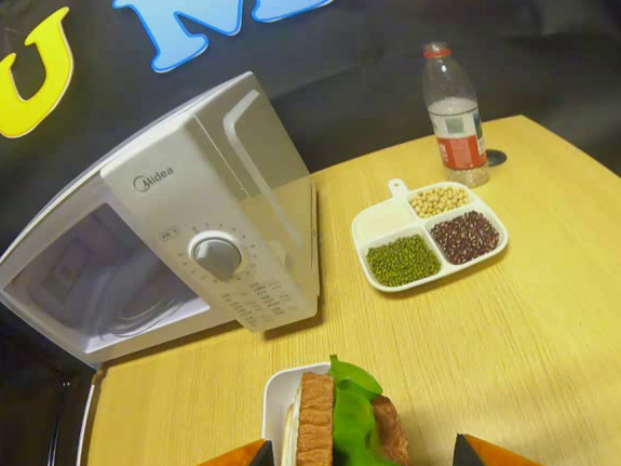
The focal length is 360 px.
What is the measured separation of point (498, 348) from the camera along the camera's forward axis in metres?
0.230

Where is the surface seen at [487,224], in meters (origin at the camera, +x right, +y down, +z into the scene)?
(0.184, -0.017, 0.331)

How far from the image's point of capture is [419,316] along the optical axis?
0.289m

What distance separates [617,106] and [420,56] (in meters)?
0.403

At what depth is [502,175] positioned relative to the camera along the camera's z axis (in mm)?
402

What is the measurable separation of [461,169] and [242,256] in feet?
0.945

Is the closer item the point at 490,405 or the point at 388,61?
the point at 490,405

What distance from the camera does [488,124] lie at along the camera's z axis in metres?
0.533

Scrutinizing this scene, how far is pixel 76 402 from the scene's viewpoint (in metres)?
0.383

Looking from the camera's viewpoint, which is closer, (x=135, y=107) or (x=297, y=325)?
(x=297, y=325)

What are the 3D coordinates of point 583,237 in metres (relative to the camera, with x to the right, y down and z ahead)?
(0.275, -0.010, 0.274)

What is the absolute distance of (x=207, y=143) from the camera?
23.6cm

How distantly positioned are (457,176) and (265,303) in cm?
28.9

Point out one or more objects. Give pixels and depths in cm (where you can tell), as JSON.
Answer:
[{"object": "wooden table", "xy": [617, 334], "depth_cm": 18.4}, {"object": "small white dish", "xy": [279, 410]}, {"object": "sandwich", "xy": [348, 460]}, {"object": "water bottle", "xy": [455, 115]}, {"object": "microwave", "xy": [184, 216], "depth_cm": 25.1}, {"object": "open door", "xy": [1, 410]}]

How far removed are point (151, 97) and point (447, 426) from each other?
0.693 meters

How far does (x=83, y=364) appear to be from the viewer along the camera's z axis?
1.381 feet

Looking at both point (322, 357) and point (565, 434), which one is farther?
point (322, 357)

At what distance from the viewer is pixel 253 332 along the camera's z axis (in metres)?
0.346
